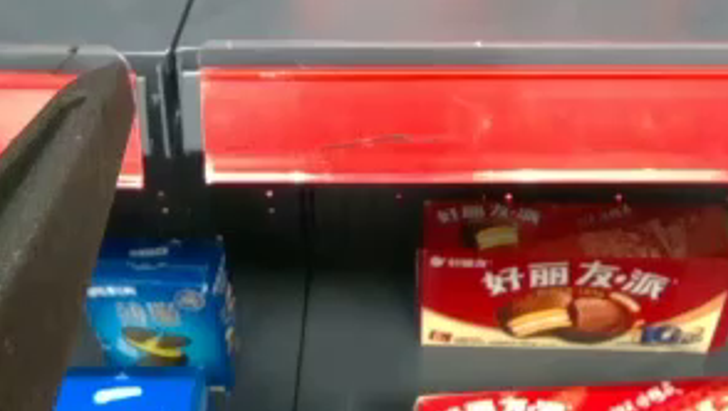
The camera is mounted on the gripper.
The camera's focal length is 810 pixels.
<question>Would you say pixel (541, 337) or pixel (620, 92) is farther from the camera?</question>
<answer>pixel (541, 337)</answer>
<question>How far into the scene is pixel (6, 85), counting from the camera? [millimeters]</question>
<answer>282mm</answer>
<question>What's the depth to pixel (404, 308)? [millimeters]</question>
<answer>622mm</answer>
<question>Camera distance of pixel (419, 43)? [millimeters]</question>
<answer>276mm</answer>
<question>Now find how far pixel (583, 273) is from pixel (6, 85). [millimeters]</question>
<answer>398mm</answer>
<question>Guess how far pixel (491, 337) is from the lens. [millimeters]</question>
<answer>603mm</answer>
